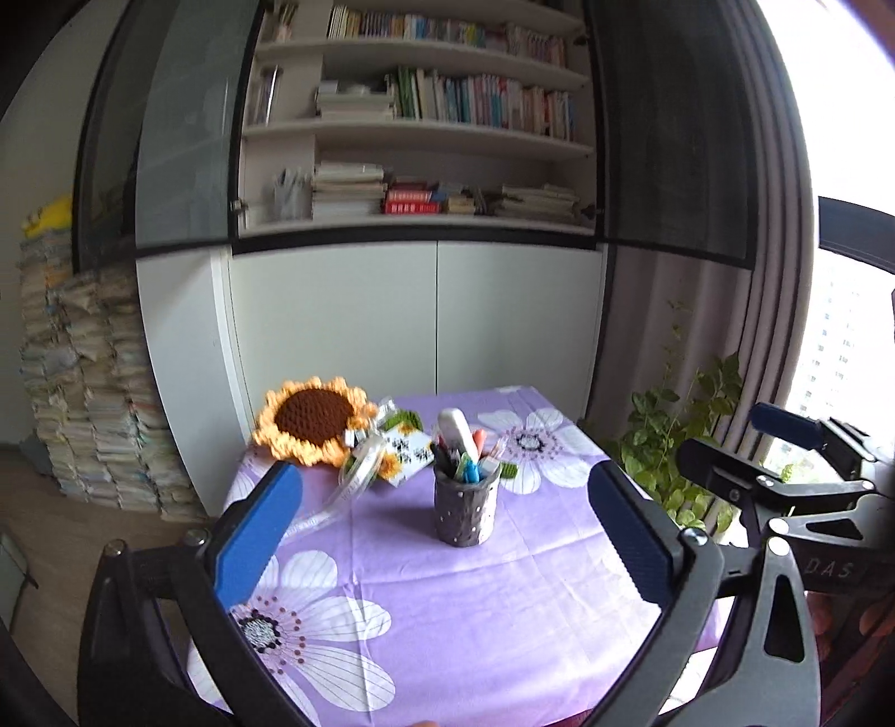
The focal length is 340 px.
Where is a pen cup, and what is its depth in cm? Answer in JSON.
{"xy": [465, 512], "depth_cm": 33.2}
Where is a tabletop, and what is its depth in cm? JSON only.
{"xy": [503, 586], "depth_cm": 30.0}
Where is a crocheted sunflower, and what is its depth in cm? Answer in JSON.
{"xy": [314, 420], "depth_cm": 48.3}
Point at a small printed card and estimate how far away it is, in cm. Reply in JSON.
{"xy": [408, 453], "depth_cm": 47.7}
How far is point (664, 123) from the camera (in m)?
0.595
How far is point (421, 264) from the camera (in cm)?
81.0
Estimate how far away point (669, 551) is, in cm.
6.0
